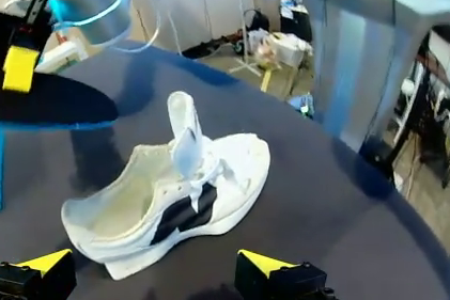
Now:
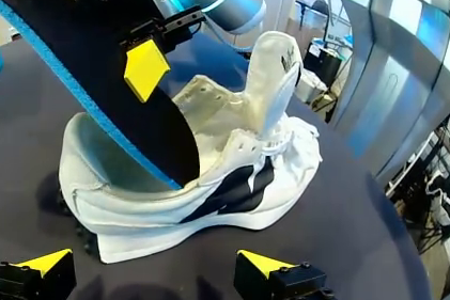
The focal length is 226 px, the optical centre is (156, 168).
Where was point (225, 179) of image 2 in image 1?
[164, 213]
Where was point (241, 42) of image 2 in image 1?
[215, 28]
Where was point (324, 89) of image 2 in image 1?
[307, 48]
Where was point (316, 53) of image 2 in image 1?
[289, 15]
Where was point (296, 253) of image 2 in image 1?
[261, 243]
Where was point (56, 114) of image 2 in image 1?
[60, 177]
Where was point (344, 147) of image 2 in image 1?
[311, 125]
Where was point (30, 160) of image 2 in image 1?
[52, 220]
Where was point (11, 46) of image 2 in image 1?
hidden
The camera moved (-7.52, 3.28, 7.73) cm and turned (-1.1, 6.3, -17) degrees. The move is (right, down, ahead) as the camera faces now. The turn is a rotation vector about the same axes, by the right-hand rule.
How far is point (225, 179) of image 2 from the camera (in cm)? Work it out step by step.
Match in image 1: (164, 213)
Lens distortion: small
Without the rotation = (164, 213) rotated by (1.1, -6.3, 17) degrees = (127, 205)
Parallax in x = 127 - 225 = -98 px
Pixels from centre = 127 - 156 = -29 px
Depth = (focal length * move right - pixels from centre * move ahead) / parallax = (226 * (-7.52) - (-29) * 7.73) / (-98) = (-1699.52 - (-224.17)) / (-98) = -1475.35 / (-98) = 15.1 cm
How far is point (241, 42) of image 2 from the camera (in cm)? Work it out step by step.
Match in image 1: (215, 28)
Lens distortion: too large to triangulate
Depth: about 222.6 cm
